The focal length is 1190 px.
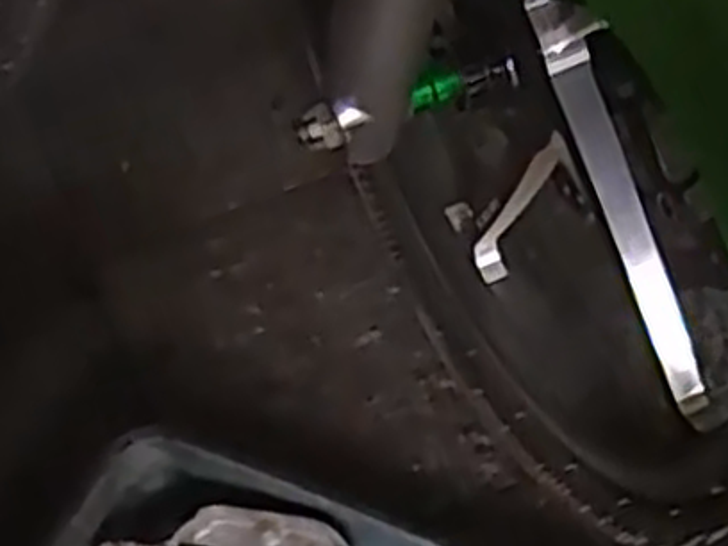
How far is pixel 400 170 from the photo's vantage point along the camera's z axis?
802mm

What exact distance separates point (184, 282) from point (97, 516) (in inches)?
8.02

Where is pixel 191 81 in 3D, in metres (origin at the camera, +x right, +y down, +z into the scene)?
(-0.142, -0.159, 0.987)

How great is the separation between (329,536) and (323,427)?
101 millimetres

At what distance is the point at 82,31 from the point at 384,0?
25.72 inches

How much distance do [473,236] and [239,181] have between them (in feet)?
0.76

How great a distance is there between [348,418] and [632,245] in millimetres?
274

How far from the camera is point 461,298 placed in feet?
2.49

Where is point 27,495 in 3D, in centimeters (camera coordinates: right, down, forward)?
(-20.2, 13.4, 73.2)

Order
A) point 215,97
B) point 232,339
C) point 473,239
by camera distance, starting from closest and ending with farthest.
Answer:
1. point 473,239
2. point 232,339
3. point 215,97

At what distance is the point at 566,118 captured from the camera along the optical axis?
545mm

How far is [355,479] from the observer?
74.4 cm

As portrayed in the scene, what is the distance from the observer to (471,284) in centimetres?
75.3

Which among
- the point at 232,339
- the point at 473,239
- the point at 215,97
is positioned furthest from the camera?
the point at 215,97

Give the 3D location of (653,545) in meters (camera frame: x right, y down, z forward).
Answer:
(0.138, 0.129, 0.567)

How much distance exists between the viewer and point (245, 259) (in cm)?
86.7

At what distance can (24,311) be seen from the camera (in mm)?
840

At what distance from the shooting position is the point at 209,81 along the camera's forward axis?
97.8cm

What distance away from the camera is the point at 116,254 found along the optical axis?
33.67 inches

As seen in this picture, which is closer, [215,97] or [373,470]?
[373,470]

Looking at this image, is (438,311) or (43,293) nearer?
(438,311)

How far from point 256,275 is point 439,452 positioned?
0.652 ft

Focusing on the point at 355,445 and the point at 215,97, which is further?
the point at 215,97
